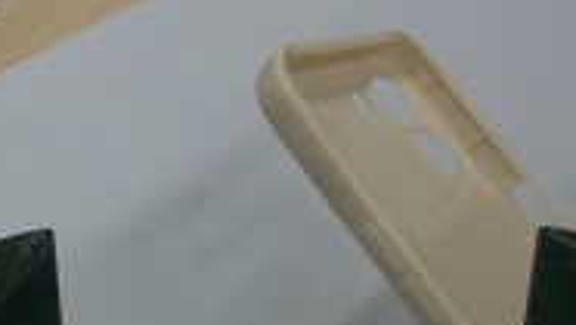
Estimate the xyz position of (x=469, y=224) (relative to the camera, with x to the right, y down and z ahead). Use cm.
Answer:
(5.5, 1.9, 21.0)

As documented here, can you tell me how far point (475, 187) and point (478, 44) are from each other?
196 millimetres

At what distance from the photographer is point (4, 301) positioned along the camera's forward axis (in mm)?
76

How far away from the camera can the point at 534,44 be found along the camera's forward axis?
1.311 feet

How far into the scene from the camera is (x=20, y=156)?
0.324 metres

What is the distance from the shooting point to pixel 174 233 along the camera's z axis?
0.295 meters

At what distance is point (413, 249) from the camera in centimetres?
16.3

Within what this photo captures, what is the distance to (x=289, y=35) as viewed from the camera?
40.0 cm

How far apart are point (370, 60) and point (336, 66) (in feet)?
0.057

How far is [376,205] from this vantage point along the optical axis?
6.61 inches

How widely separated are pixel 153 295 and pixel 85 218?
5.4 centimetres

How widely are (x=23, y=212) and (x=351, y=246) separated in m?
0.150

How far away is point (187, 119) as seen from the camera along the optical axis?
0.348 meters

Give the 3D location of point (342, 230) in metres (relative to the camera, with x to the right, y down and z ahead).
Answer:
(0.023, 0.031, 0.301)

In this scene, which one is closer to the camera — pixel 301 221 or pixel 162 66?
pixel 301 221

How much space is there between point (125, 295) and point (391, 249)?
0.483ft

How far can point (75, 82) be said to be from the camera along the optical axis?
0.365 m

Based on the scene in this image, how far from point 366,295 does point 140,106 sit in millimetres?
158

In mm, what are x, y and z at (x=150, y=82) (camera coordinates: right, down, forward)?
(-76, -43, 367)
